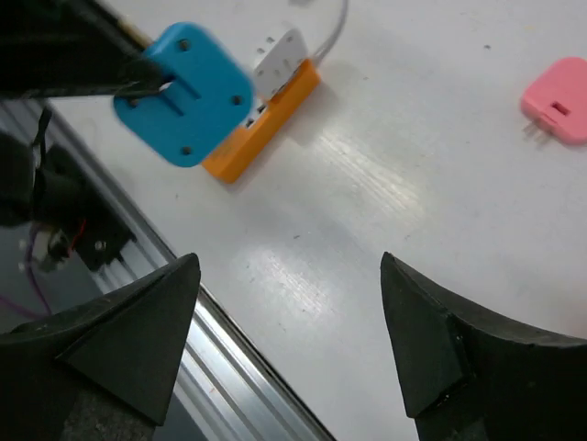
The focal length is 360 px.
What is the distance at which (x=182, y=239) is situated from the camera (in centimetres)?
41.7

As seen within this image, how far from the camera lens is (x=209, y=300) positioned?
1.286 ft

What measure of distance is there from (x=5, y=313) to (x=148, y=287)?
0.532 m

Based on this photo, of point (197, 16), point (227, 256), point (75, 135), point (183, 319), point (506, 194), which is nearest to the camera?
point (183, 319)

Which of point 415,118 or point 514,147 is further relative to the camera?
point 415,118

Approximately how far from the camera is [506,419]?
61mm

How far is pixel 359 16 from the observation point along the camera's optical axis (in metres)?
0.392

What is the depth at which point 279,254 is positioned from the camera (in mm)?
373

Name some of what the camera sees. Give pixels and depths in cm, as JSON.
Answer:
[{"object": "white plug", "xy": [280, 55], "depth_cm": 32.9}]

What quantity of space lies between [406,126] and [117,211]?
357 millimetres

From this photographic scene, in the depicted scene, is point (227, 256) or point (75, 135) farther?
point (75, 135)

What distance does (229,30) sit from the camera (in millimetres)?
450

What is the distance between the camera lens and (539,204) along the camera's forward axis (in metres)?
0.303

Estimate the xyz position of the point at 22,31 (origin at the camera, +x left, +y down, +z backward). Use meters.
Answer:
(0.124, -0.083, -0.159)

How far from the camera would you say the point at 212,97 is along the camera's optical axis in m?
0.185

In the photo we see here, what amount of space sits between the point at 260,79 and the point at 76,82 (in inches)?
7.36

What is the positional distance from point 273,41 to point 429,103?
15.9 centimetres

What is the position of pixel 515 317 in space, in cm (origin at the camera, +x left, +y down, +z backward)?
(-17.7, 8.1, -29.4)
